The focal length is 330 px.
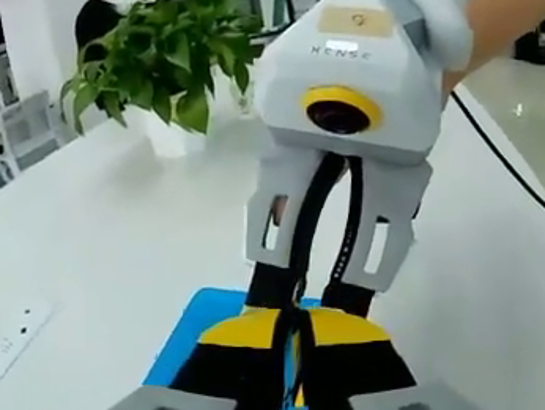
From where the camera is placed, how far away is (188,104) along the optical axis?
1.727ft

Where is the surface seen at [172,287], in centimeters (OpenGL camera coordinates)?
(-10.6, -9.0, -33.7)

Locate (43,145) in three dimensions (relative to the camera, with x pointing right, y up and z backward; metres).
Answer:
(-1.720, 0.373, -2.034)

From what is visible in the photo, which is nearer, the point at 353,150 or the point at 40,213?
the point at 353,150

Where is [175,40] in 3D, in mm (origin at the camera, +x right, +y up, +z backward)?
(-154, 250, -455)

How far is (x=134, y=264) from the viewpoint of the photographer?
37.9cm

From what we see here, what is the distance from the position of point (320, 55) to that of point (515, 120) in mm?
3138

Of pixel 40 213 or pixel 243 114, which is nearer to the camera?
pixel 40 213

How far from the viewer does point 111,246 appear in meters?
0.418

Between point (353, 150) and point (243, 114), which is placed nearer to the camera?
point (353, 150)

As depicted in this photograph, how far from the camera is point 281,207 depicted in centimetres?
16.2

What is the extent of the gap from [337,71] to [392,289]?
9.35 inches

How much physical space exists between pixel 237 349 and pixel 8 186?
3.190 feet

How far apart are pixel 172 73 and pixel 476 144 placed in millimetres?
516

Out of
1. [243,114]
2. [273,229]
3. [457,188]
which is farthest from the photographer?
[243,114]

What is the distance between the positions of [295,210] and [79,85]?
1.728 feet

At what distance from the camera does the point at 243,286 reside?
0.326 m

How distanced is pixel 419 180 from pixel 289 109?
0.230 ft

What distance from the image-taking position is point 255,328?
10.0 centimetres

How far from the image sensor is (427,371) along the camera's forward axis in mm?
206

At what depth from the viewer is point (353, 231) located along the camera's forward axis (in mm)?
149

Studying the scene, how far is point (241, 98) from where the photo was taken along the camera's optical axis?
0.731 meters

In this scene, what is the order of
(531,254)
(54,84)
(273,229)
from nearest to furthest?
(273,229), (531,254), (54,84)
